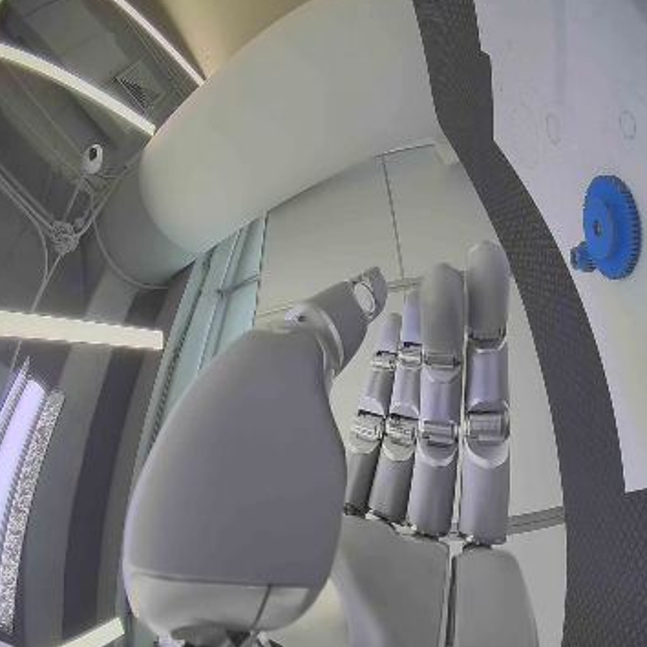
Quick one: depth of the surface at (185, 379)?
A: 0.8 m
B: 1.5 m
B: 1.5 m
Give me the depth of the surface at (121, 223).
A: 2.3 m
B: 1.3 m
B: 1.3 m
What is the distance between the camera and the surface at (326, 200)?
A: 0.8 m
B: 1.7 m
B: 1.7 m
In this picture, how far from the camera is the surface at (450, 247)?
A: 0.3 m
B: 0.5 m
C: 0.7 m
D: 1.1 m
D: 1.1 m
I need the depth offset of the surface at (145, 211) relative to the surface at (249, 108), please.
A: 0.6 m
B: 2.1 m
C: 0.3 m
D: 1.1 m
C: 0.3 m
